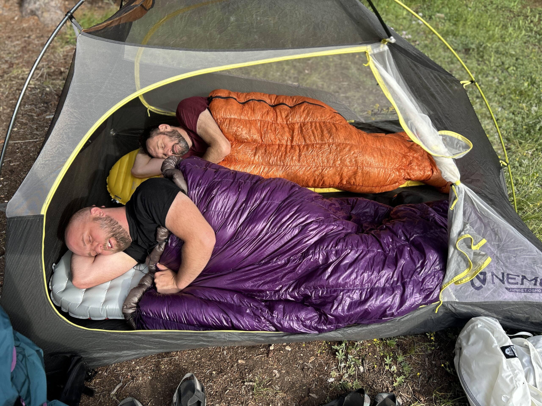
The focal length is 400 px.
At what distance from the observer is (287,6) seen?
2266 mm

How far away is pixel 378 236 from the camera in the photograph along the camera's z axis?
216 centimetres

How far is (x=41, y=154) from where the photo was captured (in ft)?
6.55

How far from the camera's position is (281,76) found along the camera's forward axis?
4074mm

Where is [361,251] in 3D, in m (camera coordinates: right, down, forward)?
(0.47, 0.25, 2.08)

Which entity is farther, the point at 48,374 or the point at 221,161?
the point at 221,161

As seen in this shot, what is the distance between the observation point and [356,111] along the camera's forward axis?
143 inches

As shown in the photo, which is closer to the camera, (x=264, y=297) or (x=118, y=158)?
(x=264, y=297)

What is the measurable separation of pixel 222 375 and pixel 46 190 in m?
1.31

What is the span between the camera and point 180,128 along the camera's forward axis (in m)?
2.90

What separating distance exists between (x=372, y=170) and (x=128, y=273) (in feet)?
5.56

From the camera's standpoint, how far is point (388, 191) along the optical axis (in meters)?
2.86

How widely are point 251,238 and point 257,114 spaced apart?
1.06m

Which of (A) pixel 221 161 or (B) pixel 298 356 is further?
(A) pixel 221 161

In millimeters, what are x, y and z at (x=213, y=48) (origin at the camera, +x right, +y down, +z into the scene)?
(-321, -861, 2236)

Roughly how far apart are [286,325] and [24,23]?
16.8ft

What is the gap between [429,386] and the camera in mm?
2078

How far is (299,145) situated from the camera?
280 cm

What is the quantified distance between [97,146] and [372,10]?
204 cm

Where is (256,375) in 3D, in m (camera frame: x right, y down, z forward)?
(-0.08, 0.92, 2.15)

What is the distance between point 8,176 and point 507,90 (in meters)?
4.60
